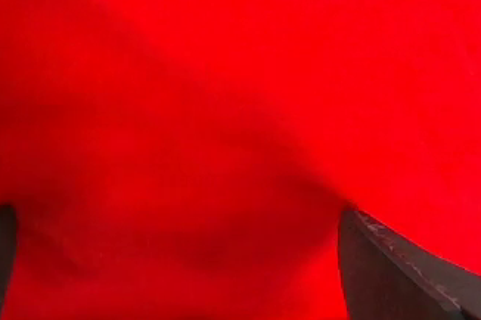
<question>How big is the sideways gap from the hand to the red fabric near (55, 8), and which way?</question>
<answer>Left 1.0 in</answer>
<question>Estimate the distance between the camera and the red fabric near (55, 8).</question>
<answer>4.9 in</answer>
